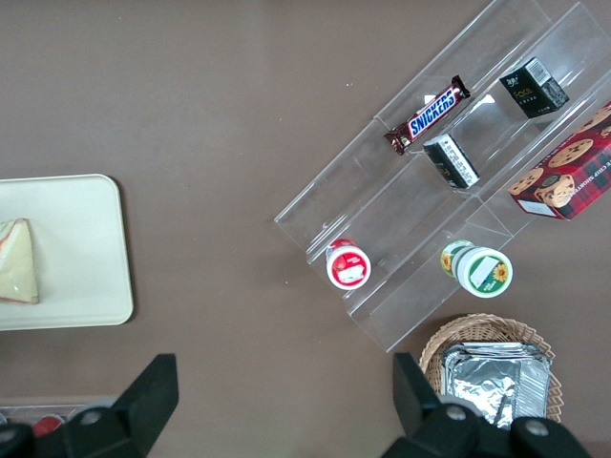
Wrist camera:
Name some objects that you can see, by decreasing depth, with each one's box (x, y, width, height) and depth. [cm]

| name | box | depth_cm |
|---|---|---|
| wicker basket | [419, 314, 144, 109] | 63.4 |
| clear plastic tray | [276, 1, 335, 350] | 61.9 |
| chocolate bar | [385, 75, 86, 80] | 50.3 |
| white cup with red lid | [326, 239, 45, 51] | 43.1 |
| chocolate bar | [423, 135, 56, 54] | 42.9 |
| white and green container | [441, 239, 72, 59] | 39.0 |

